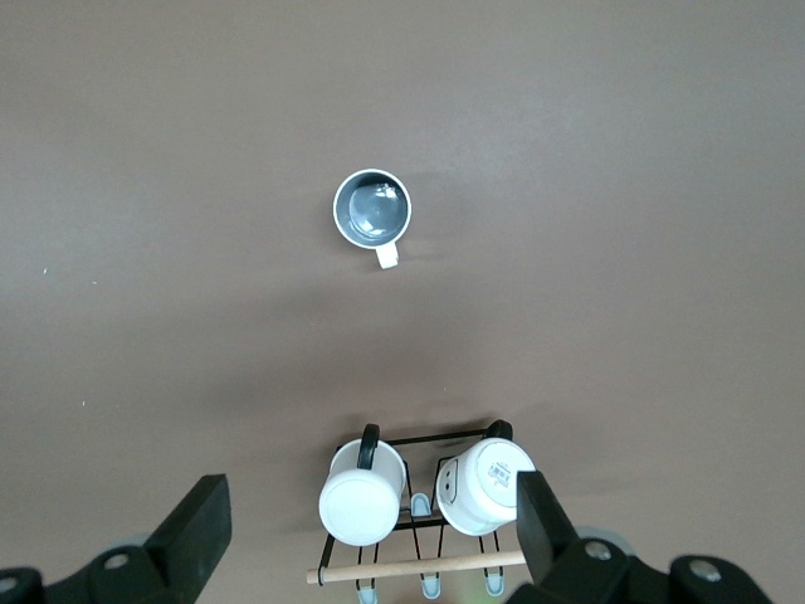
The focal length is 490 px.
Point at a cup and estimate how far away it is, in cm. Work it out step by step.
Location: (359, 502)
Opposite edges: (347, 542), (380, 442)
Size in the image = sqrt((380 - 347)^2 + (542 - 442)^2) = 105 px
Physical size ≈ 11.4 cm
Depth = focal length * physical size / size in the image = 490 * 11.4 / 105 = 53.2 cm
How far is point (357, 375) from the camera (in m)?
0.652
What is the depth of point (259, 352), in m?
0.649
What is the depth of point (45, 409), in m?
0.674
